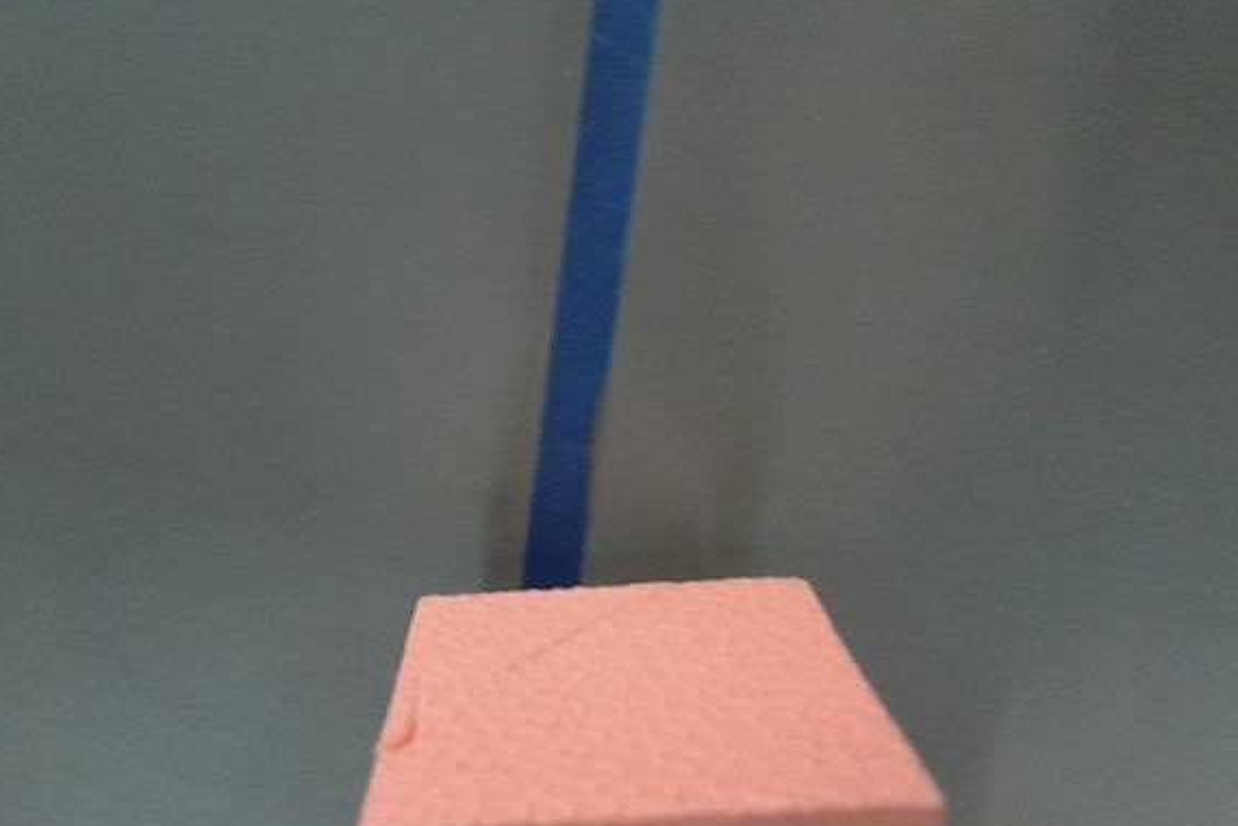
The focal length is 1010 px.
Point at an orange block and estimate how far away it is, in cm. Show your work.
Pixel: (652, 811)
Endpoints: (365, 803), (941, 803)
Size in pixels = 941 − 365 = 576 px
Actual size ≈ 5.9 cm
Depth = focal length × actual size ÷ size in pixels = 1010 × 5.9 ÷ 576 = 10.3 cm
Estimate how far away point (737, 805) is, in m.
0.102
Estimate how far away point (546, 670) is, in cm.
12.9
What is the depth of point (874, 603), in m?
0.173
